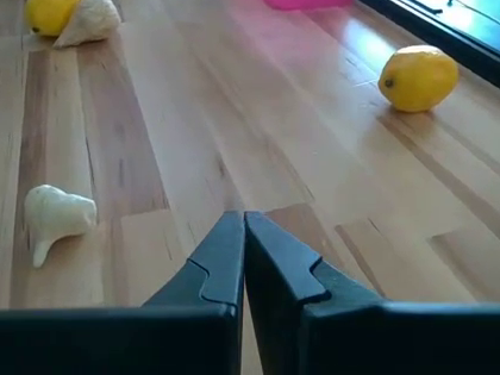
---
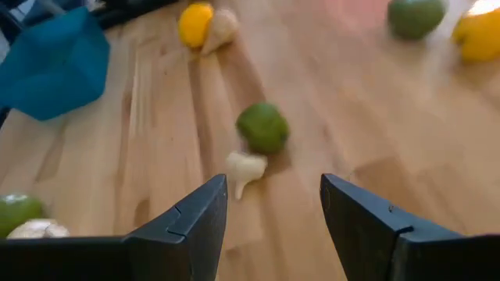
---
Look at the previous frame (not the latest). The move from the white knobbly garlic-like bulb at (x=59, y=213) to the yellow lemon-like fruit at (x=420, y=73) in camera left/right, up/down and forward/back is 0.232 meters right, 0.092 meters up and 0.091 meters forward.
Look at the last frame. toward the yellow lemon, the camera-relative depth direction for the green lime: farther
